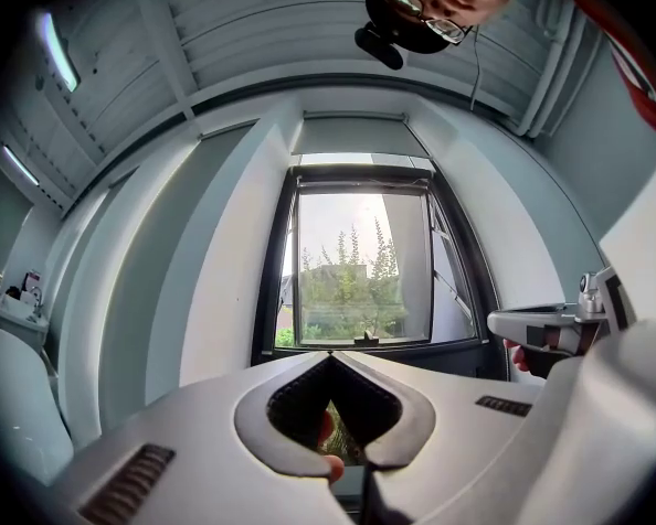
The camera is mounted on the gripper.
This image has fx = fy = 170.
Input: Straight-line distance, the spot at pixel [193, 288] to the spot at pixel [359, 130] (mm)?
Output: Around 1143 mm
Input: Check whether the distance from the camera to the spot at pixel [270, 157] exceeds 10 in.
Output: Yes
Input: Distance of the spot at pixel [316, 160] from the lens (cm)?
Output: Around 74.7 cm
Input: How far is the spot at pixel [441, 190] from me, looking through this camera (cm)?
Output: Around 65.6 cm
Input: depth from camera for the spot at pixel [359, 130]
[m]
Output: Around 0.870 m
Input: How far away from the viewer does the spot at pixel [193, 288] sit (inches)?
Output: Around 8.5 in
